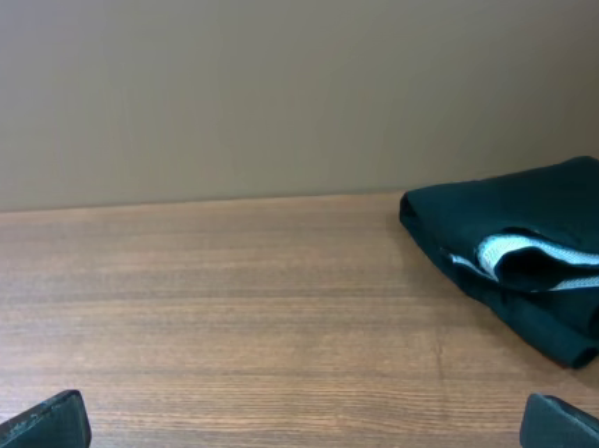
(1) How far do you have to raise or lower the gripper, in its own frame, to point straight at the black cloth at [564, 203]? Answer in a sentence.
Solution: Shift 7.0 centimeters down.
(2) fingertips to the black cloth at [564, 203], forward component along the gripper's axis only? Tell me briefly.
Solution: Around 34.5 centimeters forward.
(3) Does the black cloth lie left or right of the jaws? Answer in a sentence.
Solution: It's right for the black cloth.
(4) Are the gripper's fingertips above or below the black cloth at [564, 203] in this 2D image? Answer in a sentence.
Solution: The gripper's fingertips appear below the black cloth at [564, 203] in the 2D image.
